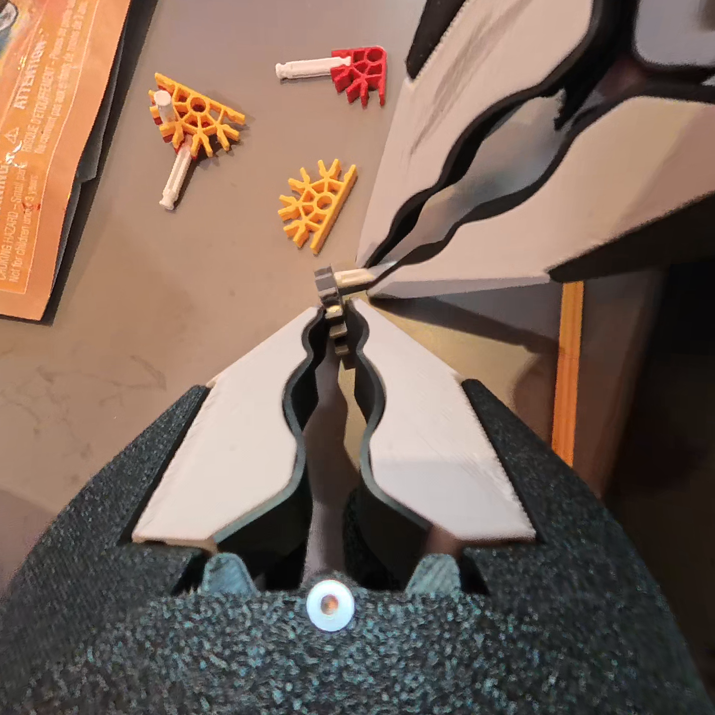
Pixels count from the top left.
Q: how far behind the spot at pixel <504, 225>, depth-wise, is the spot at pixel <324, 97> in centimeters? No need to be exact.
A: By about 7 centimetres.
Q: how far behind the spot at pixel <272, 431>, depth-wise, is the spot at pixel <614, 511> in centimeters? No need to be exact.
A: By about 4 centimetres.
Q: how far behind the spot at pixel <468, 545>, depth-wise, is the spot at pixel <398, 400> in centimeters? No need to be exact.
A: By about 3 centimetres.
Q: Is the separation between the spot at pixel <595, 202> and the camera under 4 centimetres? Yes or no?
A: No
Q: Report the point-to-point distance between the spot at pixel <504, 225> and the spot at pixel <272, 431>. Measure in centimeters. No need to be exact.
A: That's roughly 8 centimetres.
